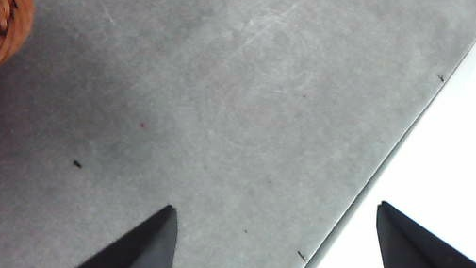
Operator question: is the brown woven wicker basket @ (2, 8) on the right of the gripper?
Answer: No.
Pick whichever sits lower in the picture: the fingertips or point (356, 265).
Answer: Point (356, 265).
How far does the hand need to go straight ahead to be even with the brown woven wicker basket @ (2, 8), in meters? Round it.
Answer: 0.09
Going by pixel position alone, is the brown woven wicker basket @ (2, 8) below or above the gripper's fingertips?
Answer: Above.
